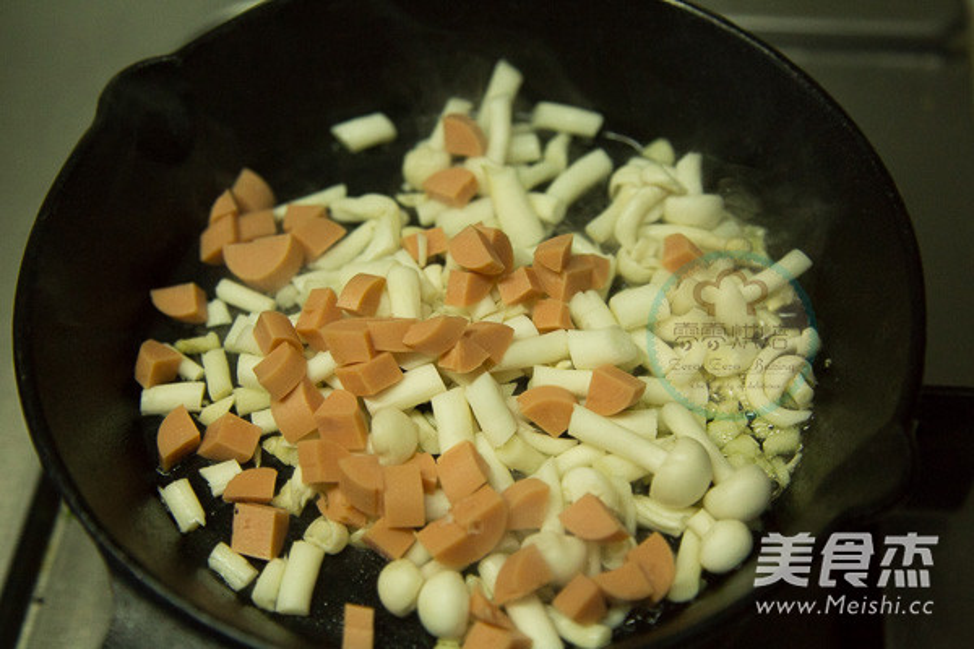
1. Guess the length of the chopped sausage piece seen at x=466, y=529. I need it in mm.
22 mm.
2. The orange sausage cube seen at x=265, y=262: how long? I need it in mm.
22 mm.
3. I'd like the distance from the camera to the orange sausage cube seen at x=265, y=262. I need it in mm.
380 mm.
4. Estimate the chopped sausage piece seen at x=466, y=529's real width, not how big it looks in the image. I need it in mm.
14 mm.
